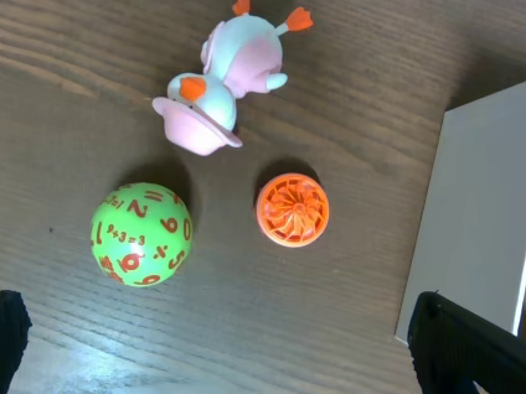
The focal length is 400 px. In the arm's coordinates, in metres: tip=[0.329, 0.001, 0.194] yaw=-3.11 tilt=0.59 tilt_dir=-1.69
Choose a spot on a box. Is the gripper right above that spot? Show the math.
Box: at (510, 255)
Spot straight below the gripper: (182, 258)
Offset right in the image ≈ 0.178 m
Offset up in the image ≈ 0.005 m
Image right, in the arm's axes = (cos(yaw), sin(yaw)) = (cos(-3.11), sin(-3.11)) = (-1.000, -0.032)
Image up, in the arm's axes = (-sin(yaw), cos(yaw)) = (0.032, -1.000)
Move = offset right · image right + offset up · image up = 0.178 · (-1.000, -0.032) + 0.005 · (0.032, -1.000) = (-0.178, -0.011) m
New position = tip + move = (0.329, 0.001) + (-0.178, -0.011) = (0.151, -0.010) m
Length of the move = √((-0.178)² + (-0.011)²) = 0.178 m
Lined up (within 0.02 m)? 0.178 ≥ 0.02, so no
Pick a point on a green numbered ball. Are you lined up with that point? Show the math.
Green numbered ball: at (140, 232)
Spot straight below the gripper: (182, 258)
Offset right in the image ≈ -0.025 m
Offset up in the image ≈ 0.015 m
Image right, in the arm's axes = (cos(yaw), sin(yaw)) = (cos(-3.11), sin(-3.11)) = (-1.000, -0.032)
Image up, in the arm's axes = (-sin(yaw), cos(yaw)) = (0.032, -1.000)
Move = offset right · image right + offset up · image up = -0.025 · (-1.000, -0.032) + 0.015 · (0.032, -1.000) = (0.025, -0.014) m
New position = tip + move = (0.329, 0.001) + (0.025, -0.014) = (0.354, -0.013) m
Length of the move = √(0.025² + (-0.014)²) = 0.029 m
Lined up (within 0.02 m)? 0.029 ≥ 0.02, so no
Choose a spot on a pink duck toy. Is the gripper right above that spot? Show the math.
Pink duck toy: at (242, 48)
Spot straight below the gripper: (182, 258)
Offset right in the image ≈ 0.036 m
Offset up in the image ≈ 0.136 m
Image right, in the arm's axes = (cos(yaw), sin(yaw)) = (cos(-3.11), sin(-3.11)) = (-1.000, -0.032)
Image up, in the arm's axes = (-sin(yaw), cos(yaw)) = (0.032, -1.000)
Move = offset right · image right + offset up · image up = 0.036 · (-1.000, -0.032) + 0.136 · (0.032, -1.000) = (-0.032, -0.137) m
New position = tip + move = (0.329, 0.001) + (-0.032, -0.137) = (0.297, -0.136) m
Length of the move = √((-0.032)² + (-0.137)²) = 0.141 m
Lined up (within 0.02 m)? 0.141 ≥ 0.02, so no
